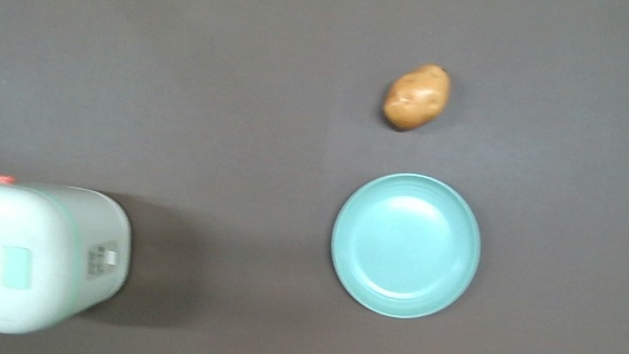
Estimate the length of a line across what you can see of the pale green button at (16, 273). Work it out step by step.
Actual size ≈ 4.4 cm
Edge pixels: (16, 289), (17, 247)
Apparent size = √((17 − 16)² + (289 − 247)²) = 42 px
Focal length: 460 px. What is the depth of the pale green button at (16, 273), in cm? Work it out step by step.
Distance = focal length × actual size ÷ apparent size = 460 × 4.4 ÷ 42 = 48.2 cm
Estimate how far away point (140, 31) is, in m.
0.620
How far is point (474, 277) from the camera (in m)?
0.654
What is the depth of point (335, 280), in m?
0.658
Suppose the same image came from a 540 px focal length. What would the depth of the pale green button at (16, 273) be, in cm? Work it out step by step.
Distance = focal length × actual size ÷ apparent size = 540 × 4.4 ÷ 42 = 56.6 cm
